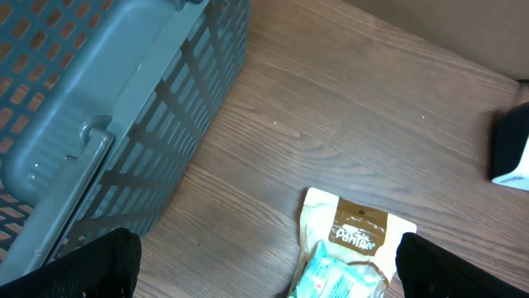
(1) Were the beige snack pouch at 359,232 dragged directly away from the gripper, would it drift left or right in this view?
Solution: right
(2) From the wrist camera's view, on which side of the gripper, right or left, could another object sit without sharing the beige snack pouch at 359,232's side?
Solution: left
